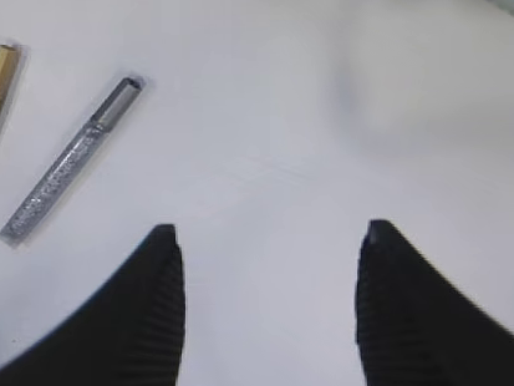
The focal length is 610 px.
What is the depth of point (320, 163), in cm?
33.6
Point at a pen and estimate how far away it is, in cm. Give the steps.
Pixel: (88, 140)
Endpoints: (7, 242), (135, 80)
Apparent span = √((135 − 7)² + (242 − 80)²) = 206 px
Real span ≈ 13.1 cm
Distance = focal length × real span ÷ apparent span = 610 × 13.1 ÷ 206 = 38.8 cm
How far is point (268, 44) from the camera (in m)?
0.340
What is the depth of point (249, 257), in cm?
34.9
